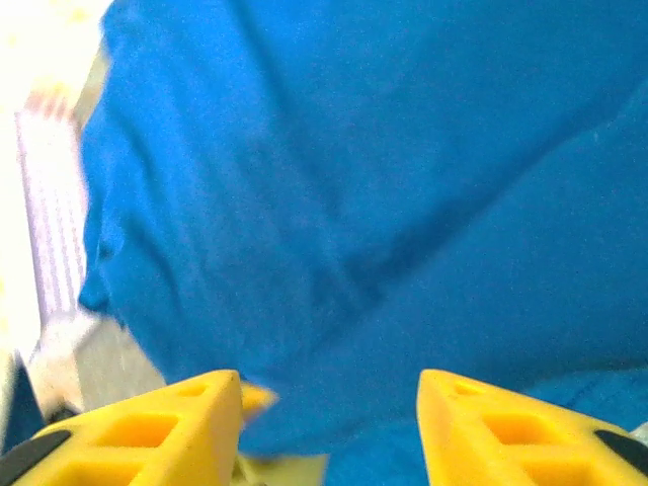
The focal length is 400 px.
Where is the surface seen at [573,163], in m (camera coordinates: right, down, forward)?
(0.090, -0.028, 0.144)

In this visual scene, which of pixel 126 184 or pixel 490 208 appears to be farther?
pixel 126 184

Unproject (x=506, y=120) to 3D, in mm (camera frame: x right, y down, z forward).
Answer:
(72, -48, 159)

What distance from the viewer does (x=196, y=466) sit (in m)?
0.066

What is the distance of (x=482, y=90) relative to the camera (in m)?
0.165

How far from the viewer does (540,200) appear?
152mm

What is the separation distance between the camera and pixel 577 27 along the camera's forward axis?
14.1 centimetres

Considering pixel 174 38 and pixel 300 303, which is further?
pixel 174 38

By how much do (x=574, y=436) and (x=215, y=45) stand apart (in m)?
0.328

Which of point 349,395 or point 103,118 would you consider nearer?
point 349,395

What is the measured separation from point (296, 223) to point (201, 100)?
0.153 metres

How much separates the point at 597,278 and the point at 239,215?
0.724ft

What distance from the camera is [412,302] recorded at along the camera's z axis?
191 millimetres

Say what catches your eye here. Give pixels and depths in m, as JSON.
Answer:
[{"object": "blue cloth", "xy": [385, 201], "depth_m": 0.197}]

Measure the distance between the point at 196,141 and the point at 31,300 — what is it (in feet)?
1.065

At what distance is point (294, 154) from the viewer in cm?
24.0

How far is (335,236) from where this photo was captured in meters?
0.218

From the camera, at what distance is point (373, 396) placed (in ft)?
0.686
